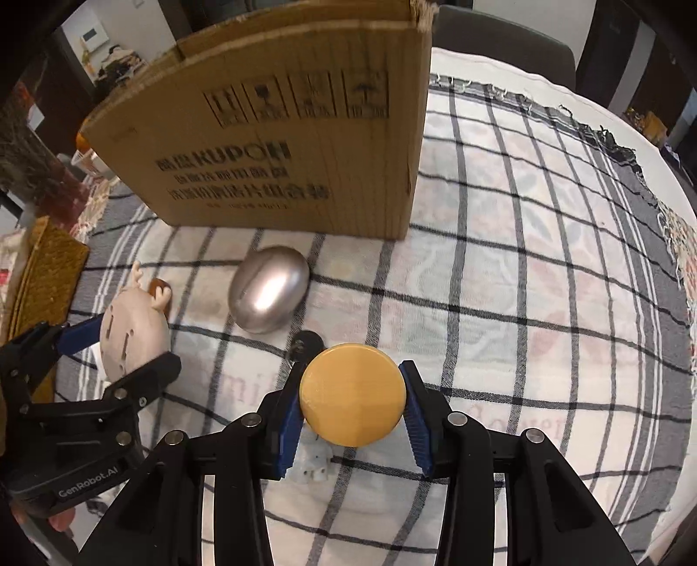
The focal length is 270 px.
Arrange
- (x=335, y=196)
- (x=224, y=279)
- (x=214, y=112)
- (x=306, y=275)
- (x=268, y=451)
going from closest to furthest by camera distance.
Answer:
(x=268, y=451) → (x=214, y=112) → (x=335, y=196) → (x=306, y=275) → (x=224, y=279)

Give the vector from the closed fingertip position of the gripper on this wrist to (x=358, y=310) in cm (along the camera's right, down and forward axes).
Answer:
(0.3, -3.0, 4.8)

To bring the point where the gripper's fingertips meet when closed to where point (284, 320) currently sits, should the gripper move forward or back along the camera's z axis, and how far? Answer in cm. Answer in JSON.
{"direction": "forward", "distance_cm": 3.8}

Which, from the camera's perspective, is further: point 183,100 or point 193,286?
point 193,286

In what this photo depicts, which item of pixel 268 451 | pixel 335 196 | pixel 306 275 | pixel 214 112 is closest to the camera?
pixel 268 451

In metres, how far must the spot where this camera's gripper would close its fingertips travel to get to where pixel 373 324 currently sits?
0.050

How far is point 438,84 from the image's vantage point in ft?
0.900

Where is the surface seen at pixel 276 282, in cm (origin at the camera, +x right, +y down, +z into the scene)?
(-4.6, -1.1, 15.9)

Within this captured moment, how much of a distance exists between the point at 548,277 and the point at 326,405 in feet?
0.631

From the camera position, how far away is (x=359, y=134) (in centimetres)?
10.0

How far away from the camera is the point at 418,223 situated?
19.5 cm

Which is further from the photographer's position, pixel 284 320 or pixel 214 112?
pixel 284 320

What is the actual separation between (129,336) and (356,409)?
5.03 inches

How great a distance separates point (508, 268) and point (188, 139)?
0.228 m

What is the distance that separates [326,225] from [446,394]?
139mm

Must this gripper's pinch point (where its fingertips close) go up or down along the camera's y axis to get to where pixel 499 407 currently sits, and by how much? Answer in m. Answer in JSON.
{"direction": "down", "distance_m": 0.034}

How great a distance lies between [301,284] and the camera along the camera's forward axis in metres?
0.166

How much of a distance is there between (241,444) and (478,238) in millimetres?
199

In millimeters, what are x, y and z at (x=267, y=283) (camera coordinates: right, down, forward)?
(-52, -10, 159)

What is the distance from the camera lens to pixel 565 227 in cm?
18.5

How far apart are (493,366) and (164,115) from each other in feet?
0.806

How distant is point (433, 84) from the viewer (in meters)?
0.274

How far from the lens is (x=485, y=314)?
6.61 inches

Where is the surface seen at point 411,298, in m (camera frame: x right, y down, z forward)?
(0.039, -0.001, 0.177)

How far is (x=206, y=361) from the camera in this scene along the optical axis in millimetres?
175

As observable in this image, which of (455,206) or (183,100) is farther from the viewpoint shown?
(455,206)

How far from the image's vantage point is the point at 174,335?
18.4 centimetres
